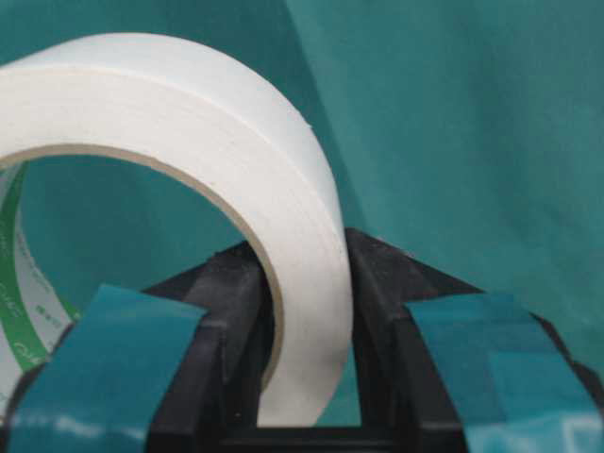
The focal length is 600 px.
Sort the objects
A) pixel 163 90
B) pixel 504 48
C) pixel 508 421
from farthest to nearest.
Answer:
1. pixel 504 48
2. pixel 163 90
3. pixel 508 421

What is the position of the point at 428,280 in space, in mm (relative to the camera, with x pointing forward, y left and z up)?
(112, -26, -11)

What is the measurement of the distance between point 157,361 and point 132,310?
1.4 centimetres

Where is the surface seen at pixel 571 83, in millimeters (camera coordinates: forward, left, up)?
(279, -131, 65)

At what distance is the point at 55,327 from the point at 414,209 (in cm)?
18.4

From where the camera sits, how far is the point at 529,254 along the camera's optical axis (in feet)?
0.996

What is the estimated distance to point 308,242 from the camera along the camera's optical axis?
12.3cm

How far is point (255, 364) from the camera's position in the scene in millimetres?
128

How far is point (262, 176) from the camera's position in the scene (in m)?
0.116

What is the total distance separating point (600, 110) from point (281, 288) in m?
0.224

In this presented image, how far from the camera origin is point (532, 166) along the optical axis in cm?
29.1

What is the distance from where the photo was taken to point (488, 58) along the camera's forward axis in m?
0.277

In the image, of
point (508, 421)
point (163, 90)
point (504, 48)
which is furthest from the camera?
point (504, 48)

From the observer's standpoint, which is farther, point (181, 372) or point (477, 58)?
point (477, 58)

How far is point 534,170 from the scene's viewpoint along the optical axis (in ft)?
0.955

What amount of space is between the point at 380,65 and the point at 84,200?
0.162 metres

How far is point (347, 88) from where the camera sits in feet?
0.929

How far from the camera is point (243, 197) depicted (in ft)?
0.387

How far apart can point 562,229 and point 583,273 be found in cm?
2.7

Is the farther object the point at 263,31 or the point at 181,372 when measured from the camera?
the point at 263,31

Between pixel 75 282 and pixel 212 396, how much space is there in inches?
10.13

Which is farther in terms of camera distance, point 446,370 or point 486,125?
point 486,125

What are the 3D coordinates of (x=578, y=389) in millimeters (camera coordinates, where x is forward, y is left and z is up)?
(75, -36, -21)
